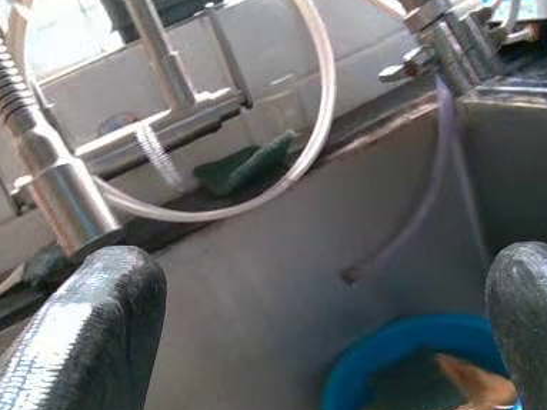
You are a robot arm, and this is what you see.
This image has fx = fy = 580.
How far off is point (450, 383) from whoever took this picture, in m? 0.435 m.
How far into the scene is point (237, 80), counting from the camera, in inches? It's about 17.1 in away.
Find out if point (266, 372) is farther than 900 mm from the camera no
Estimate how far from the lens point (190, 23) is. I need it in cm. About 44.9 cm.
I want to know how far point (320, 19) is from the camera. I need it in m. About 0.474 m from the camera.
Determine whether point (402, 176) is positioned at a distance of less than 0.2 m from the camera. no
